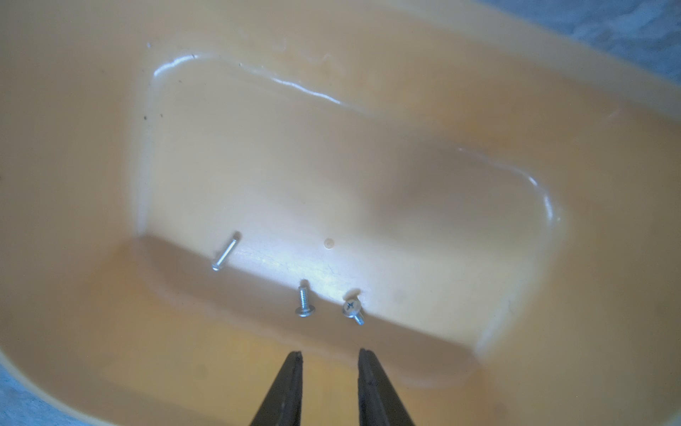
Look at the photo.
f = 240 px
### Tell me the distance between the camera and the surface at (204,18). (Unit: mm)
103

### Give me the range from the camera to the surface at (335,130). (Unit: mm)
118

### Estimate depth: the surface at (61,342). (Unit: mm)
110

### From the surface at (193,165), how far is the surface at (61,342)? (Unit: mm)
97

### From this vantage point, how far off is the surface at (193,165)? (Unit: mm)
130

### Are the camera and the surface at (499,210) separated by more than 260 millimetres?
no

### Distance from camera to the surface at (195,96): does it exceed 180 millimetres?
no

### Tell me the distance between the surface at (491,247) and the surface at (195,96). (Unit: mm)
171

